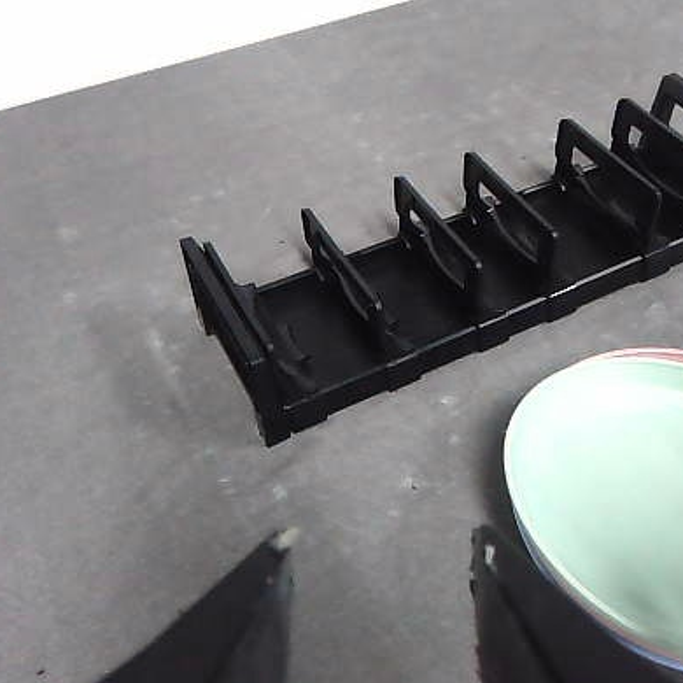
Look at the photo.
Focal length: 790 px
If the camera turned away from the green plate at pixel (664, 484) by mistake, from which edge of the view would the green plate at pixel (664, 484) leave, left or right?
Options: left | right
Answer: right
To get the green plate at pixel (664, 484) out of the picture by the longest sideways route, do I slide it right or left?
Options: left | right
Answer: left
